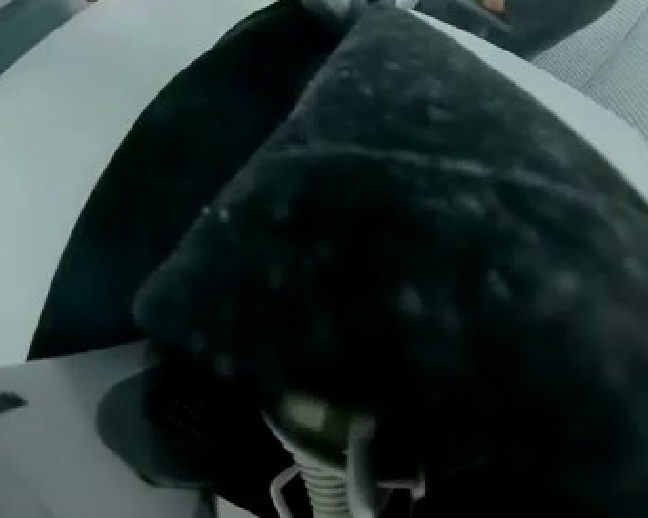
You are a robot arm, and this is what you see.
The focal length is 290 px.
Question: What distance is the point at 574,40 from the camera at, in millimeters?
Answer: Roughly 823 mm.

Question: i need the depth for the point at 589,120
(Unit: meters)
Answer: Estimated at 0.309 m.

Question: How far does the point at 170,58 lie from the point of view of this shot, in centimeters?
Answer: Its depth is about 17.7 cm.

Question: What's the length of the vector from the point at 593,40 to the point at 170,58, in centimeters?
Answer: Estimated: 162.5 cm.

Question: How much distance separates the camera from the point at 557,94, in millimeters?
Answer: The depth is 314 mm.

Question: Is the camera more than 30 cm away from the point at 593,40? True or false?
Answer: true

